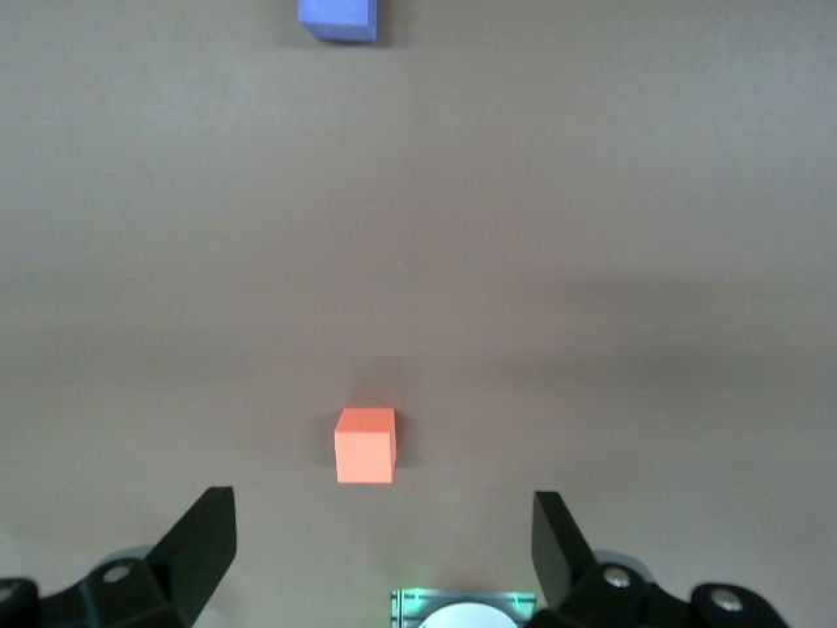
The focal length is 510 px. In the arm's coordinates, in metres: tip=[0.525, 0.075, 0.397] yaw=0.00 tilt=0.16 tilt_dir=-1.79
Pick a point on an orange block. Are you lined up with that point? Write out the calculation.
Orange block: pixel (364, 446)
Where the gripper would land: (420, 272)
Error right in the image: about -0.062 m
Error up in the image: about -0.182 m
Image right, in the arm's axes = (cos(yaw), sin(yaw)) = (cos(0.00), sin(0.00)) = (1.000, 0.000)
Image up, in the arm's axes = (-sin(yaw), cos(yaw)) = (0.000, 1.000)
Move = error right * image right + error up * image up = -0.062 * (1.000, 0.000) + (-0.182) * (0.000, 1.000) = (-0.062, -0.182) m
Goal = tip + move = (0.525, 0.075) + (-0.062, -0.182) = (0.463, -0.107) m
Length of the move = sqrt((-0.062)^2 + (-0.182)^2) = 0.192 m
Lined up (within 0.02 m)? 0.192 >= 0.02, so no
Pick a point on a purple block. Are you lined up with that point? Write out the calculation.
Purple block: pixel (338, 20)
Where the gripper would land: (420, 272)
Error right in the image: about -0.065 m
Error up in the image: about 0.228 m
Image right, in the arm's axes = (cos(yaw), sin(yaw)) = (cos(0.00), sin(0.00)) = (1.000, 0.000)
Image up, in the arm's axes = (-sin(yaw), cos(yaw)) = (0.000, 1.000)
Move = error right * image right + error up * image up = -0.065 * (1.000, 0.000) + 0.228 * (0.000, 1.000) = (-0.065, 0.228) m
Goal = tip + move = (0.525, 0.075) + (-0.065, 0.228) = (0.460, 0.303) m
Length of the move = sqrt((-0.065)^2 + 0.228^2) = 0.237 m
Lined up (within 0.02 m)? 0.237 >= 0.02, so no
